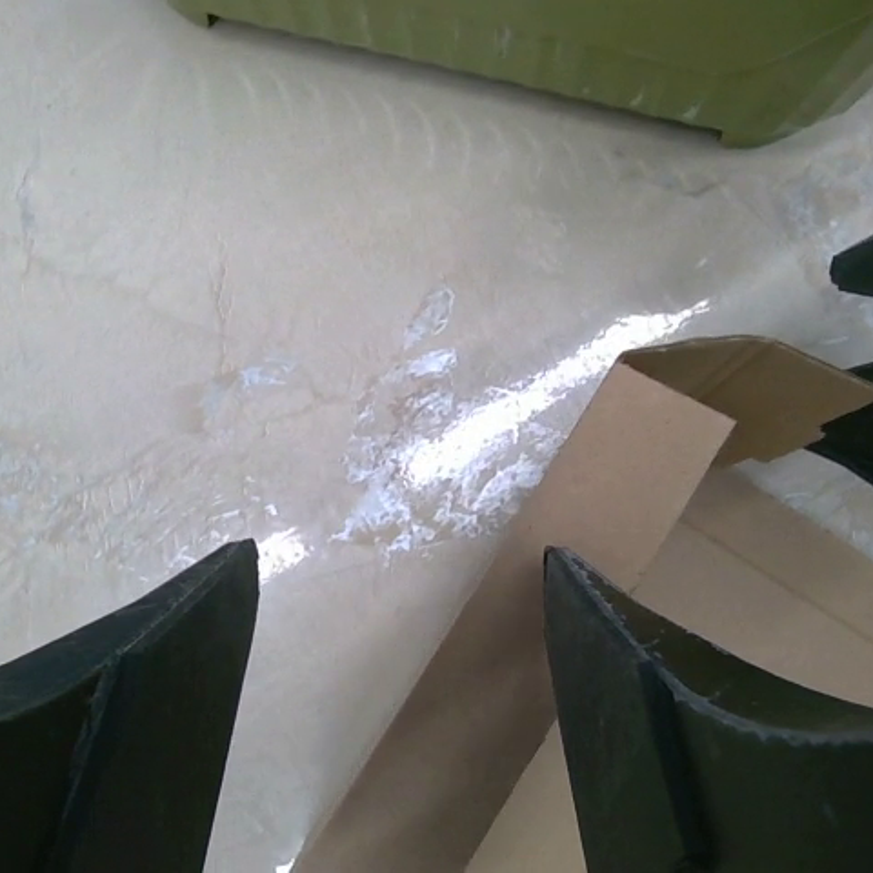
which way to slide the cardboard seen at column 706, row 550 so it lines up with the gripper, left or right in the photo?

Left.

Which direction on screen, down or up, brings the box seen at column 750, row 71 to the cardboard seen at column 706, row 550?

Down.

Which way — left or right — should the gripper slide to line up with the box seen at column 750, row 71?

Right.

